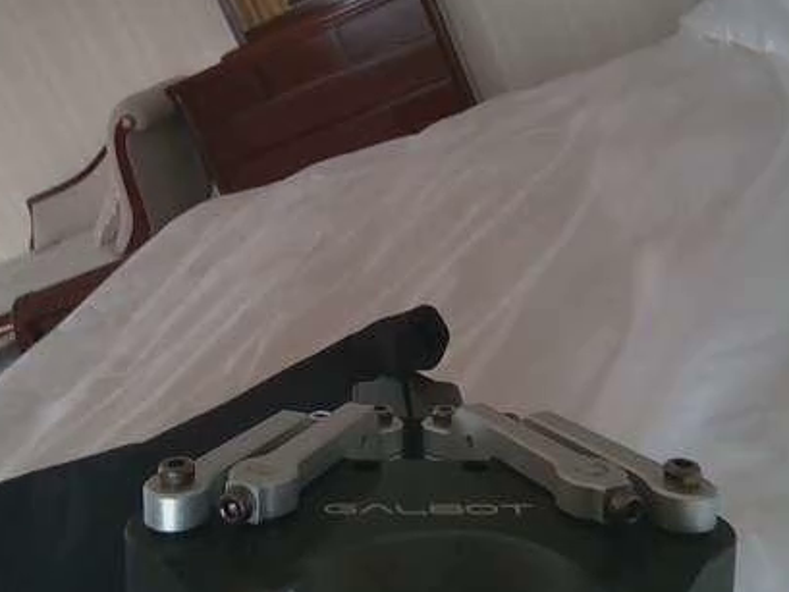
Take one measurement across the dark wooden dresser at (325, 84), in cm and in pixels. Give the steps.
Physical size ≈ 113.4 cm
Edges: (195, 136), (448, 36)
Size in pixels = √((448 − 195)² + (136 − 36)²) = 272 px
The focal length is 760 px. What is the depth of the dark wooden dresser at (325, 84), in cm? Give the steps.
Depth = focal length × physical size / size in pixels = 760 × 113.4 / 272 = 316.9 cm
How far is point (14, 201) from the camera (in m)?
3.975
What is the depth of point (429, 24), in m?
2.917
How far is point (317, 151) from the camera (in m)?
3.146
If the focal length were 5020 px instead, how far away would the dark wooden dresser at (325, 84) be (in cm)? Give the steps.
Depth = focal length × physical size / size in pixels = 5020 × 113.4 / 272 = 2092.9 cm
